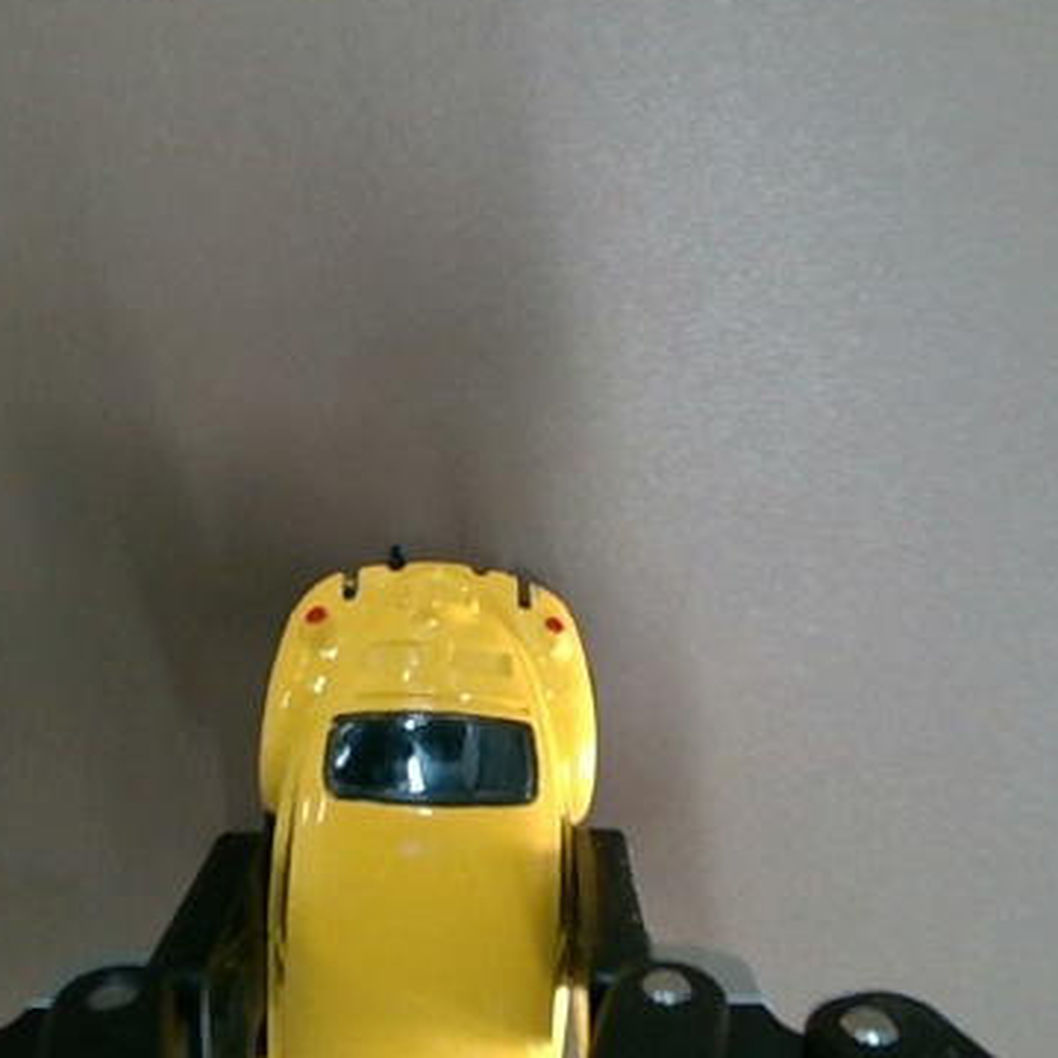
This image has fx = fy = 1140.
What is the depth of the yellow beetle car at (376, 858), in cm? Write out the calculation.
Physical size ≈ 3.5 cm
Edge pixels: (270, 855), (567, 866)
Apparent size = √((567 - 270)² + (866 - 855)²) = 297 px
Distance from the camera = focal length · physical size / apparent size = 1140 · 3.5 / 297 = 13.4 cm
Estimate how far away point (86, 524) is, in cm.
17.1
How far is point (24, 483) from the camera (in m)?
0.17
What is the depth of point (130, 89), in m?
0.16
